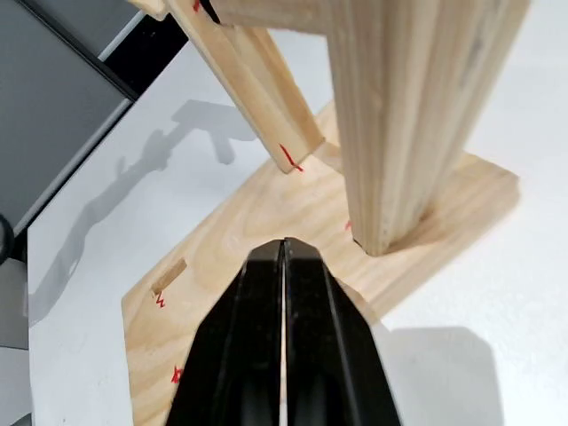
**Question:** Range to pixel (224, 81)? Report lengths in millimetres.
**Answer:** That's 172 mm.

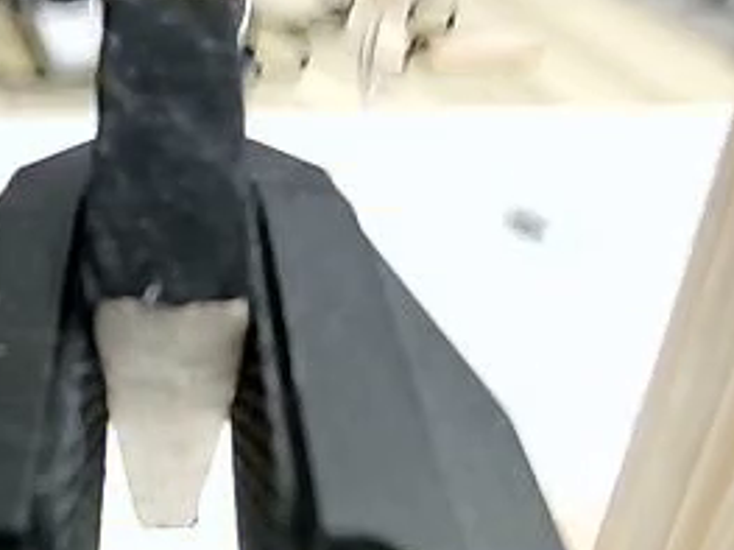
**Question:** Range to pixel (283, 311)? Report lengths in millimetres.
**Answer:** That's 69 mm.

